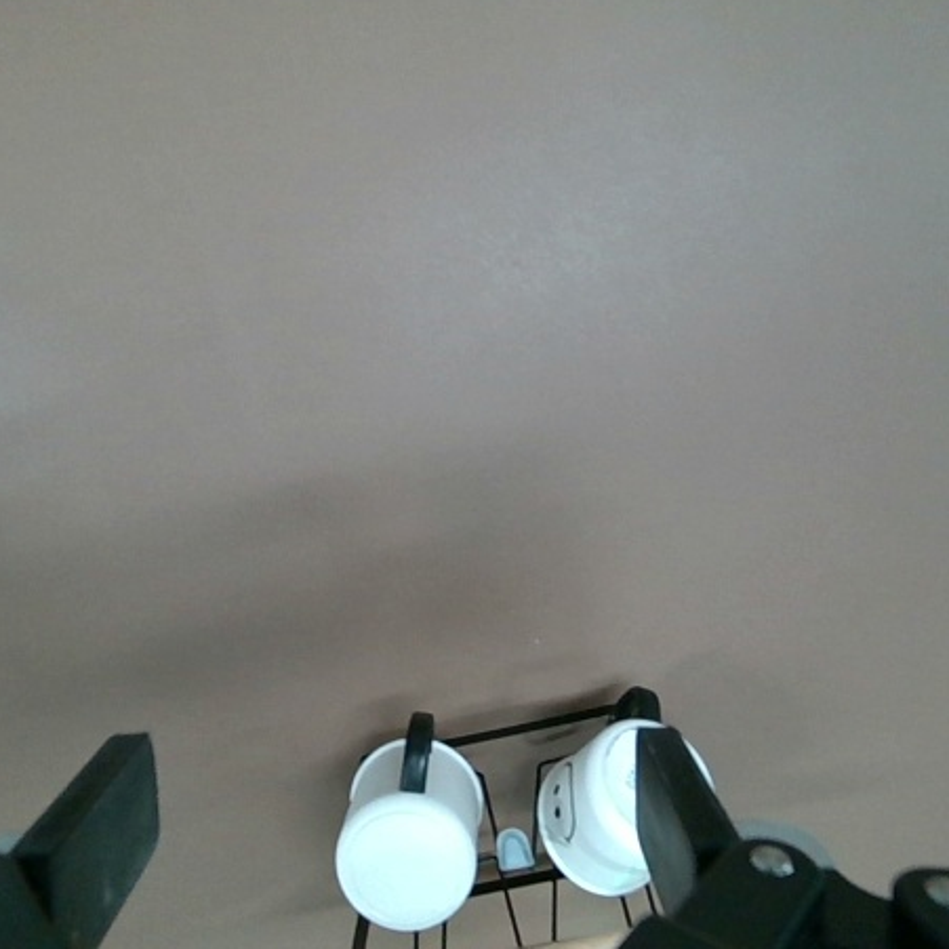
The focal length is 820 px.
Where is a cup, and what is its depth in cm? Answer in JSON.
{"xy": [407, 859], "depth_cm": 49.8}
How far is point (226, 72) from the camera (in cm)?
58.2
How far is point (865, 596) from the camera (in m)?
0.623
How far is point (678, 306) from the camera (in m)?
0.598
